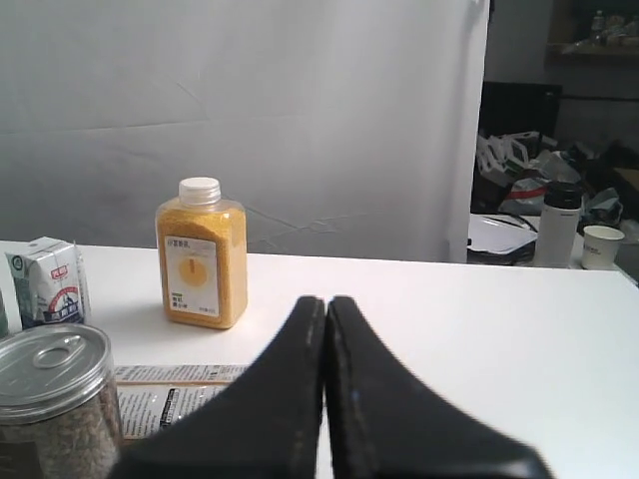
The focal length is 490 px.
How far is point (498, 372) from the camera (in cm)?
48.0
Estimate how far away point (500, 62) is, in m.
2.861
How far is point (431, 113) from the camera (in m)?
0.860
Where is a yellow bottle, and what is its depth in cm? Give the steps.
Position in the image: (201, 227)
Edge pixels: (200, 177), (202, 325)
Size in the image = sqrt((202 - 200)^2 + (325 - 177)^2) = 148 px
Physical size ≈ 16.0 cm
Depth = focal length * physical size / size in the image = 490 * 16.0 / 148 = 53.0 cm
